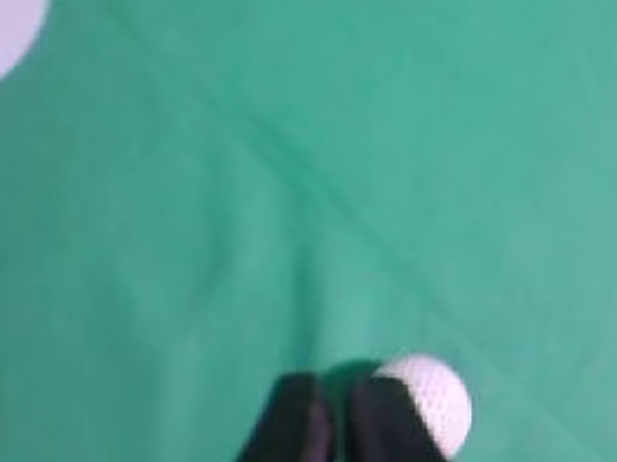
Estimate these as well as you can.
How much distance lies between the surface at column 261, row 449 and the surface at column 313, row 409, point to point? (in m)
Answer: 0.008
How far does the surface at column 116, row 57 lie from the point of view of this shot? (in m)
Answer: 0.511
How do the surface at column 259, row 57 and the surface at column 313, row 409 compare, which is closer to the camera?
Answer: surface at column 313, row 409
